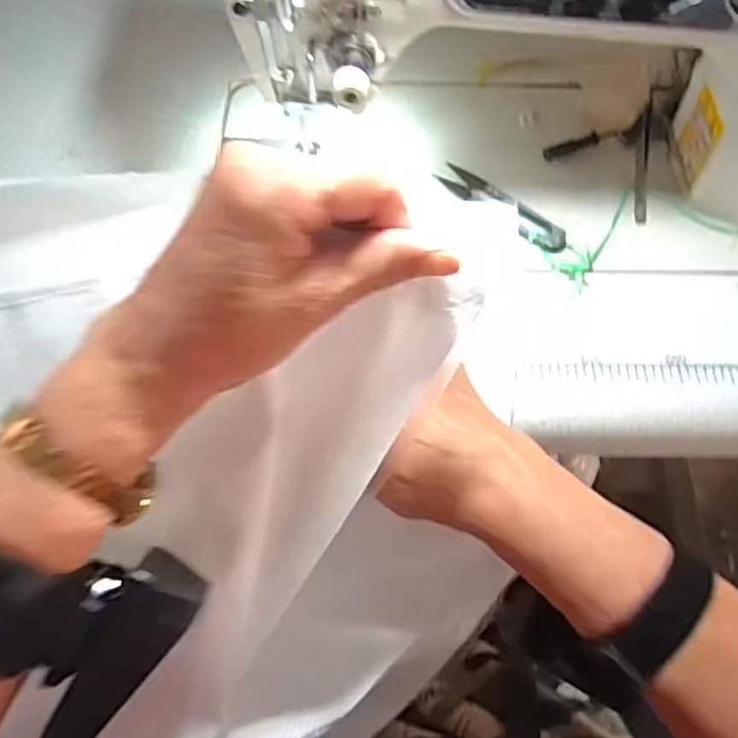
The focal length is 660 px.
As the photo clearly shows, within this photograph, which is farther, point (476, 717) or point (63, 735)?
point (476, 717)

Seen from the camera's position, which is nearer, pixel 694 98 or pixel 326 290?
pixel 326 290

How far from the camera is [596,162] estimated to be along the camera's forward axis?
443mm

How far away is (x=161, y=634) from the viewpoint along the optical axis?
25.4 centimetres

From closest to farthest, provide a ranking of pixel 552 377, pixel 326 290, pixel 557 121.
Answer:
1. pixel 326 290
2. pixel 552 377
3. pixel 557 121

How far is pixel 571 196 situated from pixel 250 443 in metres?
0.28

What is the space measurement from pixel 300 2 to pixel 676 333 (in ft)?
0.89

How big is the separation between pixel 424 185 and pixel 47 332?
0.851 feet

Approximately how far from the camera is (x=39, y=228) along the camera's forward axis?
377 millimetres

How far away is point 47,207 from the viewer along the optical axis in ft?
1.22

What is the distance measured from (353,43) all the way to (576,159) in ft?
0.65

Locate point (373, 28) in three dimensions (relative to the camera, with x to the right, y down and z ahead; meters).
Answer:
(0.002, -0.168, 0.320)

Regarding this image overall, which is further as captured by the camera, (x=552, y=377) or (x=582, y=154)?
(x=582, y=154)

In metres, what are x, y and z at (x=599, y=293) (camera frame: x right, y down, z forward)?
(0.141, -0.046, 0.397)

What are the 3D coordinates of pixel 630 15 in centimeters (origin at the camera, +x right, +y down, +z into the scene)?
(12.1, -16.4, 29.6)

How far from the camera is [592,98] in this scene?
0.46 m

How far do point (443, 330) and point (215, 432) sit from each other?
0.327 feet

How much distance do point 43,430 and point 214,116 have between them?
0.32 meters

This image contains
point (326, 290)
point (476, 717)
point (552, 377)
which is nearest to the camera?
point (326, 290)

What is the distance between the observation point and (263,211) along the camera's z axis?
0.20 metres

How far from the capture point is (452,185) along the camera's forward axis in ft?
1.44

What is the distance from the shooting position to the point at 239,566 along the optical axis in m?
0.28

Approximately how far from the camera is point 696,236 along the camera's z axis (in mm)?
419
